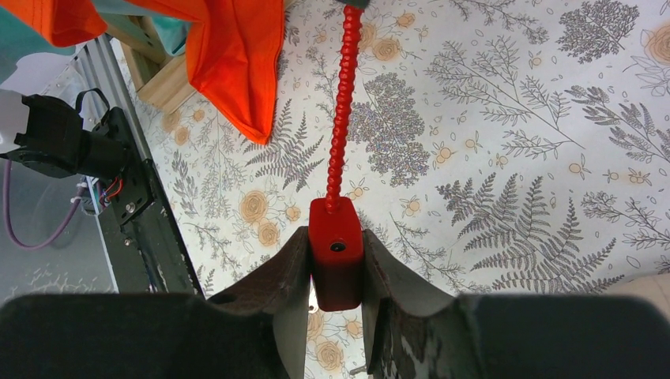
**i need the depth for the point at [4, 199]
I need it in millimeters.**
647mm

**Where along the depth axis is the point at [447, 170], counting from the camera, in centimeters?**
33.1cm

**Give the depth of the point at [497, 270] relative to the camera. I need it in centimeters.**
29.6cm

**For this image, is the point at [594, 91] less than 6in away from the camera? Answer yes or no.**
no

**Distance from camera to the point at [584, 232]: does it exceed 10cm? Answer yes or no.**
yes

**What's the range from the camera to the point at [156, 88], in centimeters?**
46.7cm

